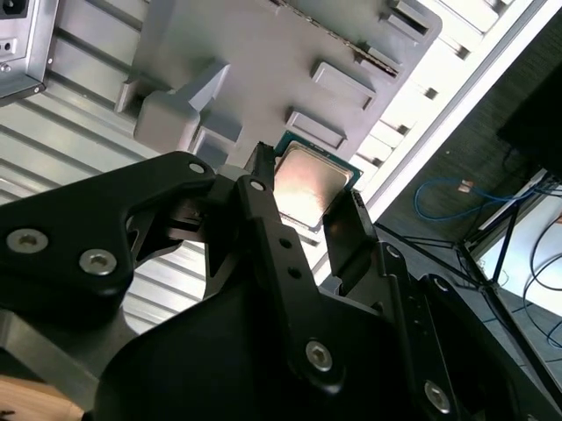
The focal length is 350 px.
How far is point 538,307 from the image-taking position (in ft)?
5.27

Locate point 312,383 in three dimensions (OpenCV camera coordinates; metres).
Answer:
(0.005, 0.029, 0.058)

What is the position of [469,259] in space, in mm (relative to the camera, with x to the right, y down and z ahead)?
(673, 181, 1228)

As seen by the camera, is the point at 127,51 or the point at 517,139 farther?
the point at 517,139

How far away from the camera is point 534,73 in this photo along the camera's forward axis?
109.1cm

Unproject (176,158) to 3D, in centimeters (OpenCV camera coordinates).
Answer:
(-3.2, -1.6, 10.8)

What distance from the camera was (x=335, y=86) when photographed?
0.30 metres

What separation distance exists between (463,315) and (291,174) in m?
0.08

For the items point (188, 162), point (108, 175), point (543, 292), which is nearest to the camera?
point (108, 175)

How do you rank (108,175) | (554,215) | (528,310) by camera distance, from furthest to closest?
(528,310)
(554,215)
(108,175)

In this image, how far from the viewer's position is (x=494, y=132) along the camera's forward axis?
120.0 centimetres

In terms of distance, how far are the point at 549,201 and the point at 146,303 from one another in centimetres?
131.6

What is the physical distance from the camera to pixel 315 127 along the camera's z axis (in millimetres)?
319

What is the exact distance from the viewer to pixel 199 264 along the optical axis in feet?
1.42

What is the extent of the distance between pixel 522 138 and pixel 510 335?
61.1 centimetres

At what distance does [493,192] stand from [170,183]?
1.50 metres

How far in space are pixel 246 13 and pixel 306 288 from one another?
0.887 ft

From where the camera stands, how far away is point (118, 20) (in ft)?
0.96

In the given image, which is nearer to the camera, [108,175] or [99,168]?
[108,175]

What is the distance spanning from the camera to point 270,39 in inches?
11.40

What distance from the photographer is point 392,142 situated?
34.1 centimetres

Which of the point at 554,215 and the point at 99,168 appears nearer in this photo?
the point at 99,168
